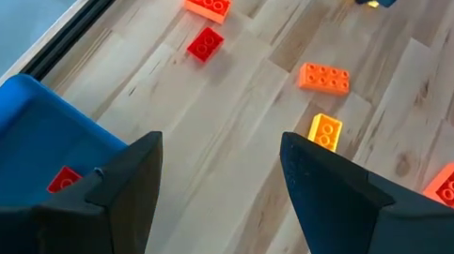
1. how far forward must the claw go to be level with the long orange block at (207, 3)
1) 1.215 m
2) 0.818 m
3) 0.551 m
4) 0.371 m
4)
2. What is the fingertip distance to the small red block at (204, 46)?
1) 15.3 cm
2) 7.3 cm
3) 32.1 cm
3)
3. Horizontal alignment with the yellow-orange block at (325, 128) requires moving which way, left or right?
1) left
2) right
2)
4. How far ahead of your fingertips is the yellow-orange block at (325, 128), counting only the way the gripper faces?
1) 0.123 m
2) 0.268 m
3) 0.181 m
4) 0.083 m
2)
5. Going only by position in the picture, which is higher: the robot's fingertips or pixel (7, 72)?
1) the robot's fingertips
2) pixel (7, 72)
2)
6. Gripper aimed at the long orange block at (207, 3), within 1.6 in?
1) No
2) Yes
2)
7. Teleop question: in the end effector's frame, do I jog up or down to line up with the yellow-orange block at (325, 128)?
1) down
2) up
1)
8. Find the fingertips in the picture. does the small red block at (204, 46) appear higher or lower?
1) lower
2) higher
2)
